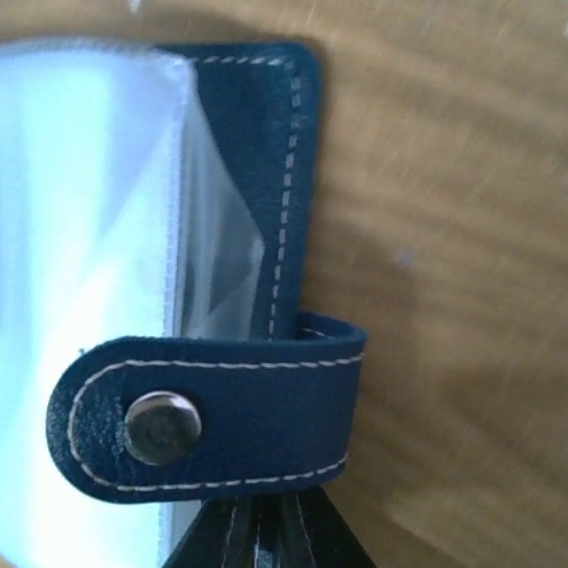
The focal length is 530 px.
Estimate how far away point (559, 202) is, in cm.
7.3
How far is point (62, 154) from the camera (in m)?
0.083
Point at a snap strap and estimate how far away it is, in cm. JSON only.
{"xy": [160, 419], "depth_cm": 6.3}
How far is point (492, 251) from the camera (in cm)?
7.7
